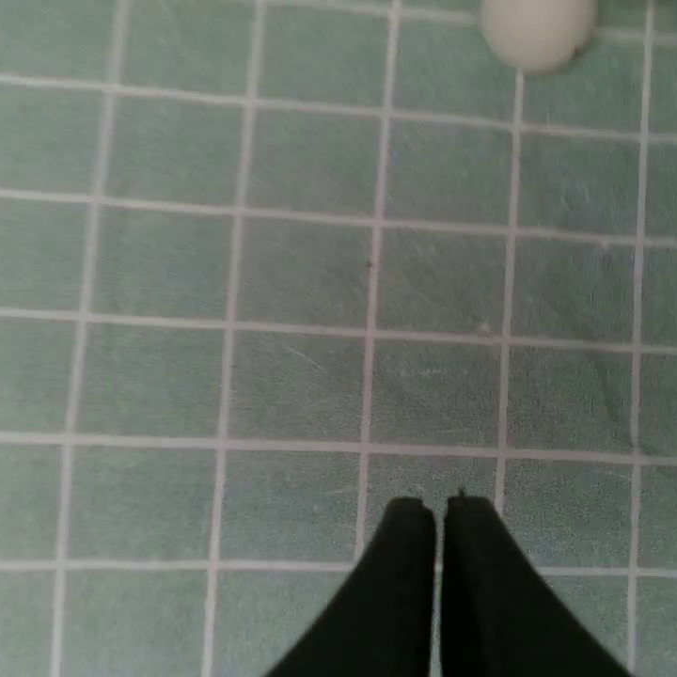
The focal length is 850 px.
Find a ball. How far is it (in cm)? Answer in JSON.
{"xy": [538, 33], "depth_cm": 29.1}
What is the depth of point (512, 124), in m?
0.309
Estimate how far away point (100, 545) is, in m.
0.274
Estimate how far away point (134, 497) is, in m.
0.277
